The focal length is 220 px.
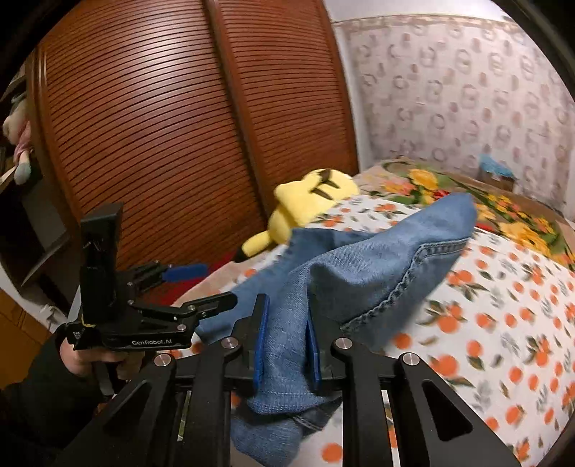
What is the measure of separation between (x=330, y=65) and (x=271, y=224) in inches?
37.85

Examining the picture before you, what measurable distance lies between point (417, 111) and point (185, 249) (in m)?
2.064

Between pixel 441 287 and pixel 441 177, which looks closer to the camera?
pixel 441 287

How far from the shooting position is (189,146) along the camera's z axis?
659mm

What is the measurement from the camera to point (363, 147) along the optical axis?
2.108 metres

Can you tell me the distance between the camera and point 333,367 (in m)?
0.072

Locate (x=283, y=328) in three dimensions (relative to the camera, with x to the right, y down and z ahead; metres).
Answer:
(-0.001, 0.038, 0.098)

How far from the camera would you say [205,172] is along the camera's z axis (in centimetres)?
73.3

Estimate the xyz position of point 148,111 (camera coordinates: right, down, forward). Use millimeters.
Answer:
(-430, -423, 514)

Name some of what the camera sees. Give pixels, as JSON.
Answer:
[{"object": "pants", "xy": [359, 273]}]

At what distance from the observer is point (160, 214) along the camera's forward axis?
2.188 feet

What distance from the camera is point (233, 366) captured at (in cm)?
7.3

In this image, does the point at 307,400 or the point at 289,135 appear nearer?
the point at 307,400

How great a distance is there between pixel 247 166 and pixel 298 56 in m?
0.611

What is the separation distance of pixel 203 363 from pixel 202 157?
77.4 cm

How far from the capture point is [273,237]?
2.584 ft

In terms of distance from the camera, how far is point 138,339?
134 mm

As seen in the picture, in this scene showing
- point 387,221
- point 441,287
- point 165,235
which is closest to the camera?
point 441,287
